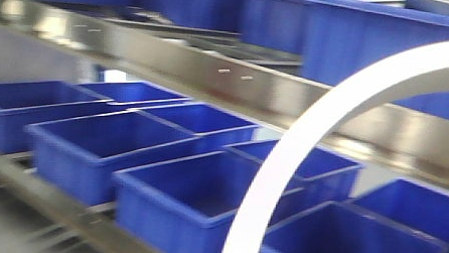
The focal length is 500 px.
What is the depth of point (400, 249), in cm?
140.2
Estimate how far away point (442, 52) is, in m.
0.119
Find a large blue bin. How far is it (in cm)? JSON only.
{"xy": [79, 152], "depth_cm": 148.1}
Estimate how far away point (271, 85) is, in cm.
97.1
